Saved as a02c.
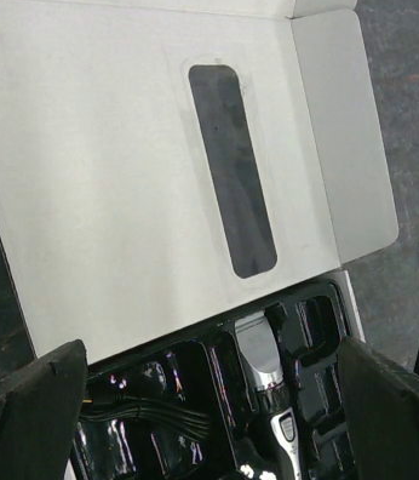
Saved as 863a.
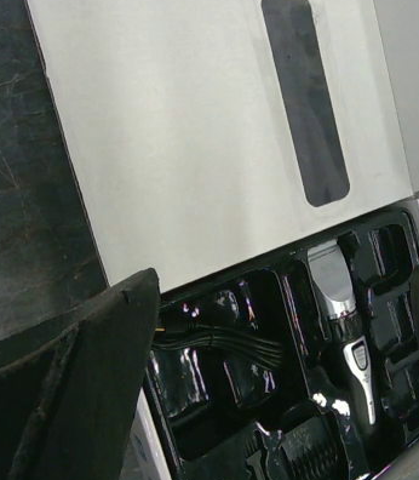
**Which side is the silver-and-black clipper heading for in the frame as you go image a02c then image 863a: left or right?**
right

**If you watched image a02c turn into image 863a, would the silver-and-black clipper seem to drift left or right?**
right

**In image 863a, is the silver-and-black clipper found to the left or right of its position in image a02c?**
right

